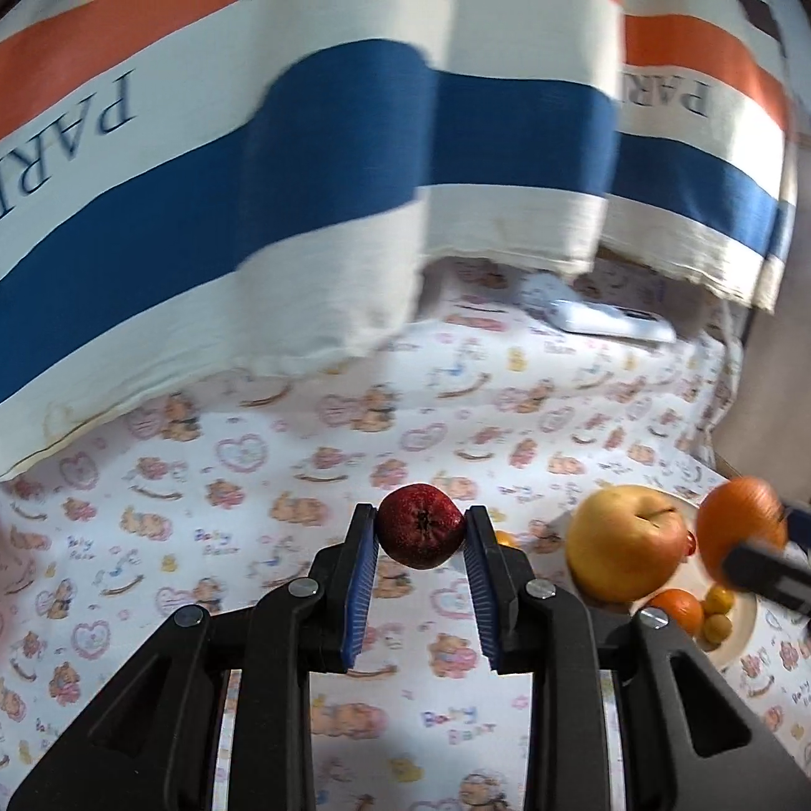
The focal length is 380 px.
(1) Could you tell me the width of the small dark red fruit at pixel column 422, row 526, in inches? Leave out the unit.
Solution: 1.0
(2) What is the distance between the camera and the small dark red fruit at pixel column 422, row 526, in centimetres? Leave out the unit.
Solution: 11.2
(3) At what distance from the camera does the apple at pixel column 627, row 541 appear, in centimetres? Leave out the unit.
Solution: 19.8
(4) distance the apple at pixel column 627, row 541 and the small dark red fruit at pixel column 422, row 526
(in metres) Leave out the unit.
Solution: 0.159
